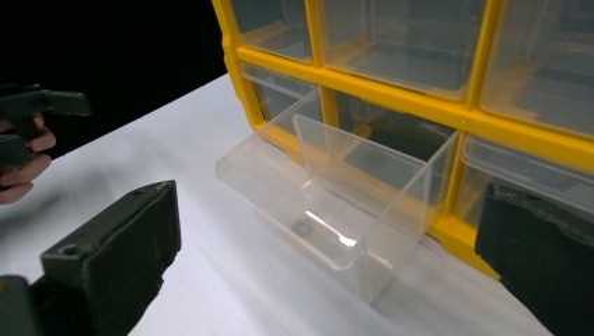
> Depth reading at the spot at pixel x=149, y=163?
Approximately 41.3 cm.
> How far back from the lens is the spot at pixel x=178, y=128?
46.8 cm or so.
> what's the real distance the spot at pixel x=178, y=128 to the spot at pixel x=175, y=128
About 0.5 cm.
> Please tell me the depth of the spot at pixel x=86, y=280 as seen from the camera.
I'd estimate 5.6 cm.
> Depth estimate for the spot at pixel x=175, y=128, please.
The spot at pixel x=175, y=128 sits about 47.0 cm away.
